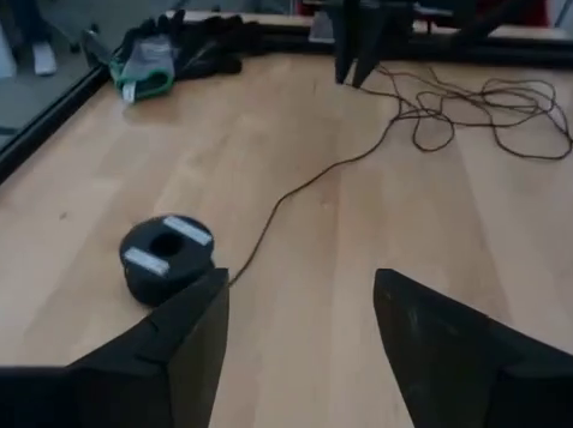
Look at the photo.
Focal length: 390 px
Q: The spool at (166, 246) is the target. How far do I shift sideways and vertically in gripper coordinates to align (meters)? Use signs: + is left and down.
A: [+0.087, +0.064]
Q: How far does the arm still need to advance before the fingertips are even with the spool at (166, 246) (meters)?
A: 0.172
